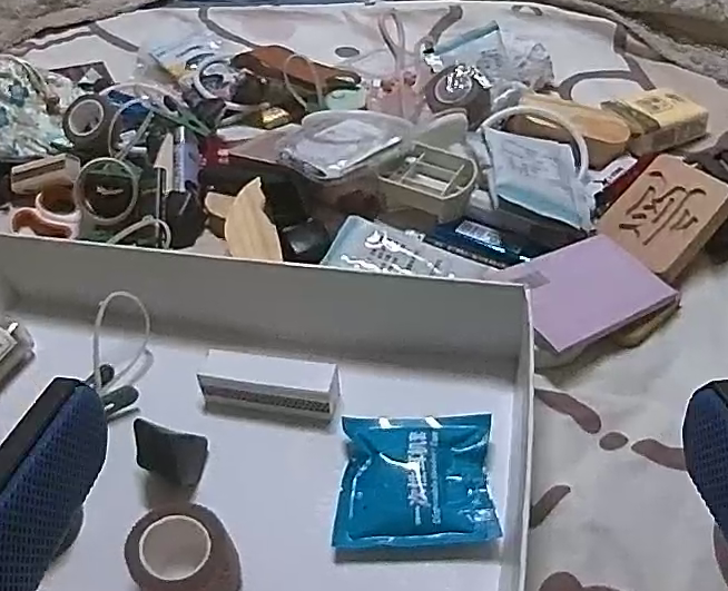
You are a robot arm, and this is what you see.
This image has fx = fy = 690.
Pixel (438, 107) is further than pixel (347, 421) by how much? Tell me briefly.
Pixel (438, 107) is farther by 19.1cm.
Pixel (138, 106) is further than pixel (335, 443) by how much? Tell me briefly.
Pixel (138, 106) is farther by 20.1cm.
Pixel (569, 247) is further than pixel (342, 401) by how much? Tell me briefly.
Pixel (569, 247) is farther by 5.8cm.
